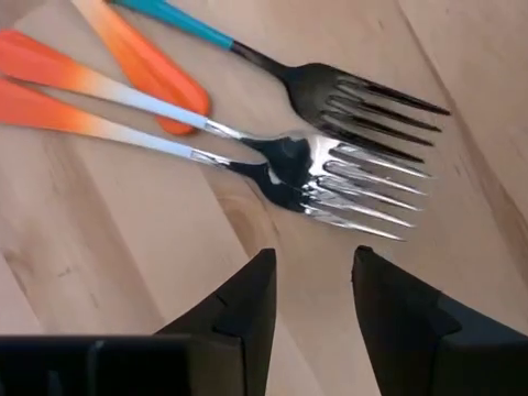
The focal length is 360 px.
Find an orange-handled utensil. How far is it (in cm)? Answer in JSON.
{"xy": [153, 73], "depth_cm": 13.4}
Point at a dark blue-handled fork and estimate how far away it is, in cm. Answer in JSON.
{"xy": [332, 105], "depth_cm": 12.7}
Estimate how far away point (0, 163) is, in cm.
14.4
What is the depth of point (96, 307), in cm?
14.2
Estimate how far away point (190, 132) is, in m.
0.134
